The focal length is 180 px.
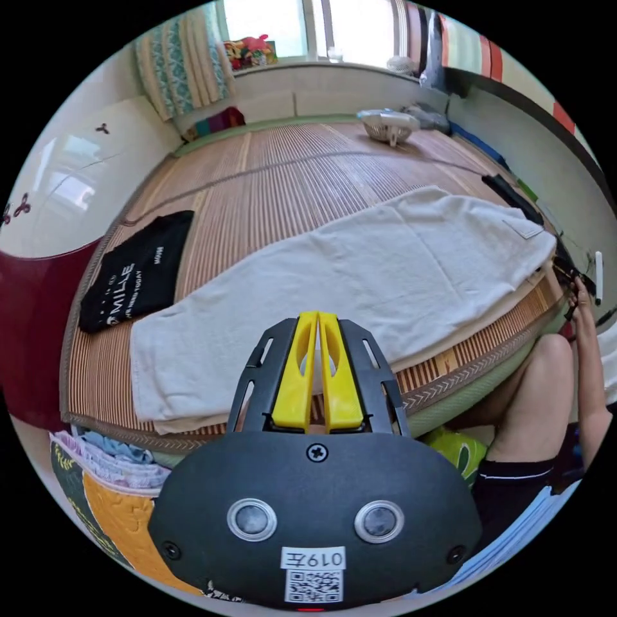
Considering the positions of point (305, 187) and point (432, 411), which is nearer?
point (432, 411)

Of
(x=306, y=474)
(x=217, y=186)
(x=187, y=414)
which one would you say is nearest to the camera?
(x=306, y=474)

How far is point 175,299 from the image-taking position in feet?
1.046

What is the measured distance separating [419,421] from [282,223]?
47.3cm

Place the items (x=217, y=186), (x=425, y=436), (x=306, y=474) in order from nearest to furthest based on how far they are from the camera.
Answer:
(x=306, y=474) < (x=425, y=436) < (x=217, y=186)

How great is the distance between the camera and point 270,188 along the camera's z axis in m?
0.444

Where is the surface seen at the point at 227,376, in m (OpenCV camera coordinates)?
(-0.121, 0.089, 0.236)

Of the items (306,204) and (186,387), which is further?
(306,204)

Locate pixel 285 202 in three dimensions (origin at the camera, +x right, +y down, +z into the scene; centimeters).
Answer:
(-6.6, -28.0, 40.4)

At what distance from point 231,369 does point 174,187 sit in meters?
0.870

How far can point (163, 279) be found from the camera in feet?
1.082

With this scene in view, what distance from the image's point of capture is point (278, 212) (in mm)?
391

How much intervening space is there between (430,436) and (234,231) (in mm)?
694

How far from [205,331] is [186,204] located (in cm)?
53.1

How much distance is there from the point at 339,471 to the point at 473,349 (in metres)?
0.365

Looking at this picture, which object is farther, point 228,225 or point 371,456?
point 228,225

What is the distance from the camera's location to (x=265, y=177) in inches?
18.78

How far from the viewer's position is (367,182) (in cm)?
42.9

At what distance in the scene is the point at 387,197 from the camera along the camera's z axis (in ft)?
1.306

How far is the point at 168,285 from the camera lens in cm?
32.5

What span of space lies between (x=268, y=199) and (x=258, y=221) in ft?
0.303

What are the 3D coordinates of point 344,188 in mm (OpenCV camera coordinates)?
(88, -337, 415)

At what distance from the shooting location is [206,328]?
0.268m
